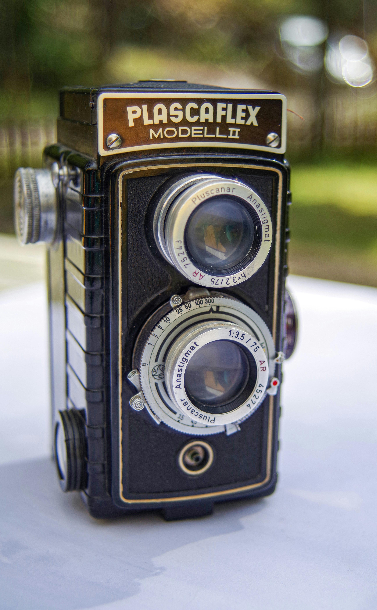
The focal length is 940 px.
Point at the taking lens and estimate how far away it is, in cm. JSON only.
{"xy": [218, 376], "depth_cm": 30.1}
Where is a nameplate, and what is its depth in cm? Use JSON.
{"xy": [191, 122], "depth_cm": 29.2}
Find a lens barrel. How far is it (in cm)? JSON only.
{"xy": [213, 229], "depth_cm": 28.9}
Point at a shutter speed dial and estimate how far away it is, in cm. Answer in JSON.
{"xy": [204, 364], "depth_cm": 29.8}
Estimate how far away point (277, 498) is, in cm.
33.5
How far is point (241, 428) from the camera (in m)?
0.321
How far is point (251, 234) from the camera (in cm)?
29.3
